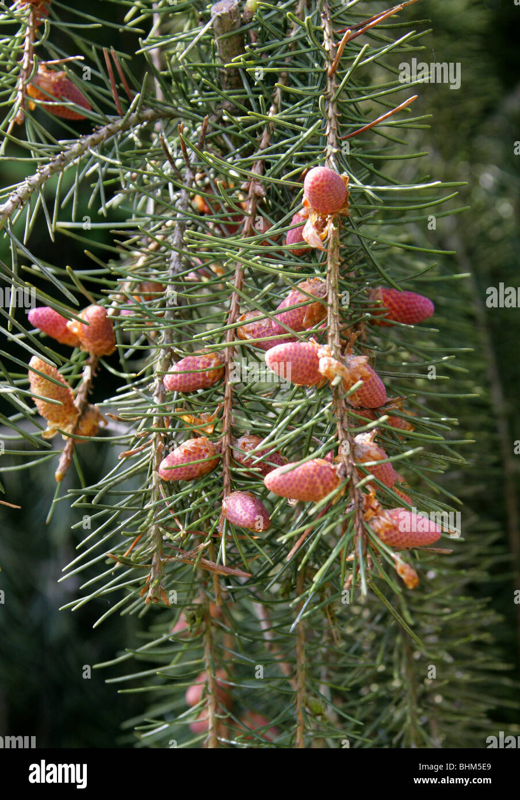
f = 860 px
Operator: Compute the real length of the drooping branch seen at x=161, y=369. In inches, please.
Robot: 6.1
Operator: The drooping branch seen at x=161, y=369 is how far from the camera in inches?
Robot: 10.8
